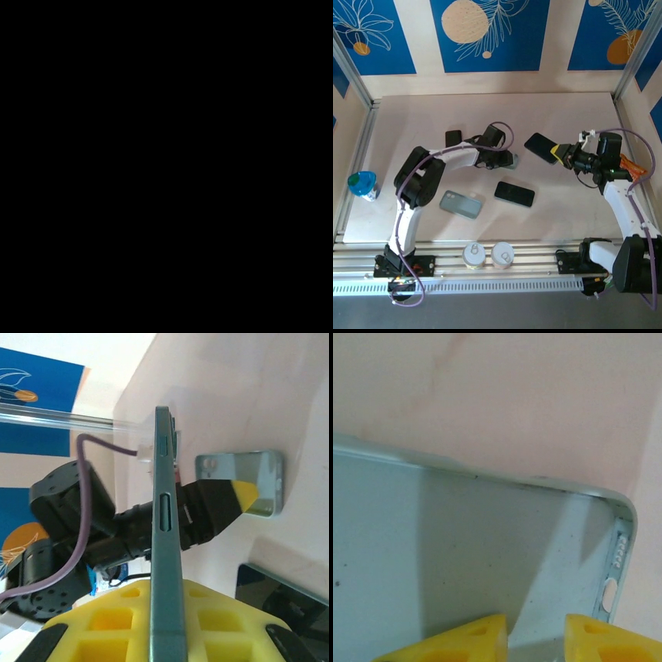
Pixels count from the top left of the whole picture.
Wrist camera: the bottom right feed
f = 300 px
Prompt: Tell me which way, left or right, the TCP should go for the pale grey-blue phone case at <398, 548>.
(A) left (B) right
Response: (A)

